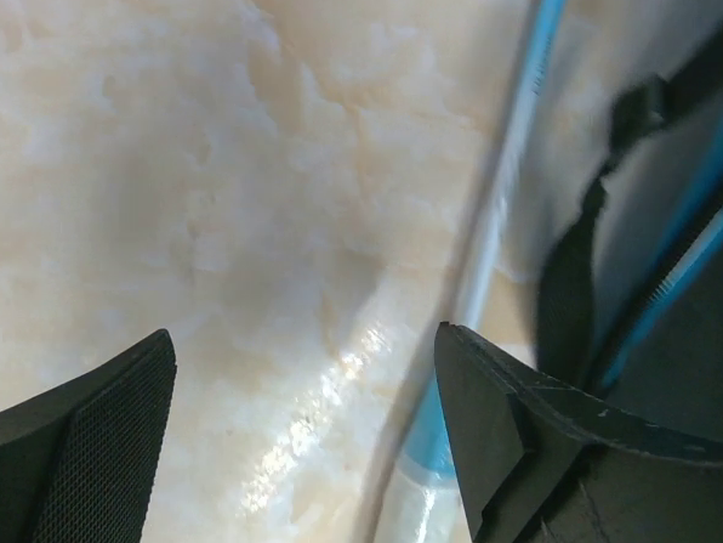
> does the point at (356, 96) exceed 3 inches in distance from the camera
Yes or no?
yes
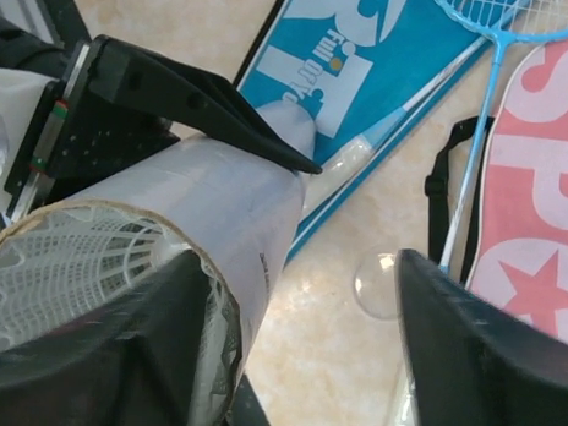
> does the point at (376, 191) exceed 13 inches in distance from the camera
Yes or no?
yes
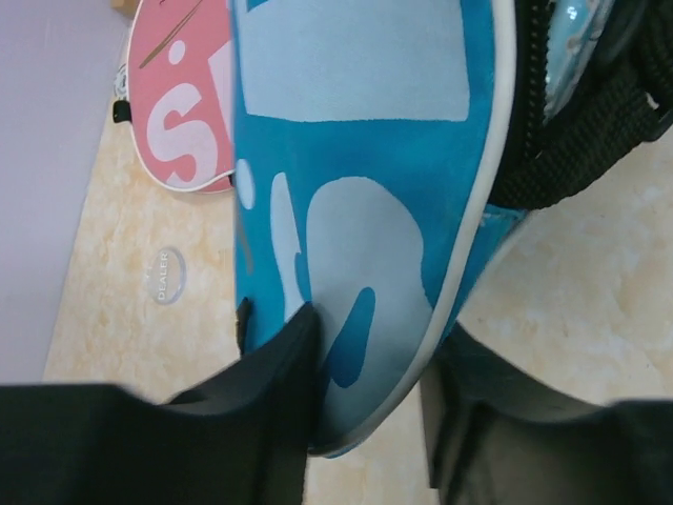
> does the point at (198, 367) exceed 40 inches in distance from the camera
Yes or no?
no
